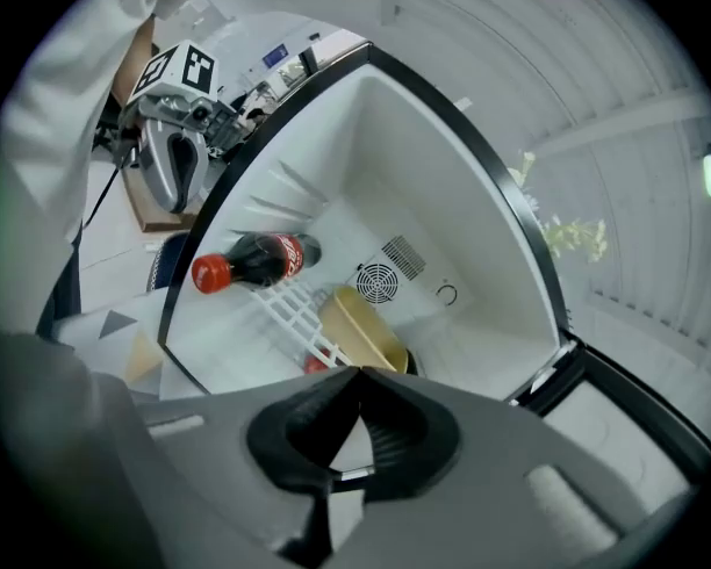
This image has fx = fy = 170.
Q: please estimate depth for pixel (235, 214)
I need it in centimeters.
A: 13.8 centimeters
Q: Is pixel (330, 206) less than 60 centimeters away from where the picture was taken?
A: Yes
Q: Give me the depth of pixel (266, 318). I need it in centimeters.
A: 38.8 centimeters
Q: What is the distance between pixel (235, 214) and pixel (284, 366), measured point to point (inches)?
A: 12.8 inches
